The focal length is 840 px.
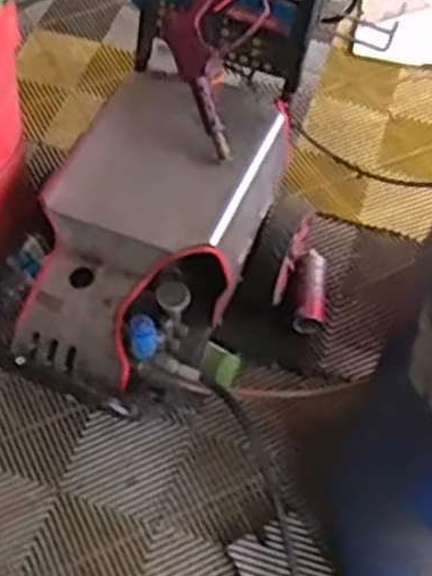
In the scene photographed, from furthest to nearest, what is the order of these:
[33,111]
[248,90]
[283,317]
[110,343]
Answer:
1. [33,111]
2. [283,317]
3. [248,90]
4. [110,343]

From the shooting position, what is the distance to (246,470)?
164.6cm

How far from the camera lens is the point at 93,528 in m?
1.571

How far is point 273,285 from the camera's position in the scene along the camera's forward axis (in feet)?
5.802

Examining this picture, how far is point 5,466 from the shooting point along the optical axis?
1.638 m

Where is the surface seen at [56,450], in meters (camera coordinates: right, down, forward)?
(-0.315, 0.319, 1.657)

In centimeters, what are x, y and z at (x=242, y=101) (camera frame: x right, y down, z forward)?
(5.0, -35.2, 157.8)

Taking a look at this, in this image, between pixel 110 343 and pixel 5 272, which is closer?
pixel 110 343

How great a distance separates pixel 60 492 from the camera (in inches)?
63.33

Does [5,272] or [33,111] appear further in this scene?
[33,111]

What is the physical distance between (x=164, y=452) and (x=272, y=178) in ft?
1.880

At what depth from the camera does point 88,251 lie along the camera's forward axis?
1467 mm

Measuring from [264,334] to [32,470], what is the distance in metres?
0.546

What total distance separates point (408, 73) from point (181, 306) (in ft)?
3.749

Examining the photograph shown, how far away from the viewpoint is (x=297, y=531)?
152.9cm

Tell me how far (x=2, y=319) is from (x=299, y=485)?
0.730 meters

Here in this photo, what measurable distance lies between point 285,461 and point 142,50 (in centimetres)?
85.4

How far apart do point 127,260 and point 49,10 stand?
127.7cm

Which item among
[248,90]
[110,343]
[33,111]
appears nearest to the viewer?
[110,343]

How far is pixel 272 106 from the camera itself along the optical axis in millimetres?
1587

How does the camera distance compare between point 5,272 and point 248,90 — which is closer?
point 248,90

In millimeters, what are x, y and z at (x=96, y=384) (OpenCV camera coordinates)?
(-195, 156, 1363)

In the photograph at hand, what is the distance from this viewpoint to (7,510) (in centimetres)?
158.8
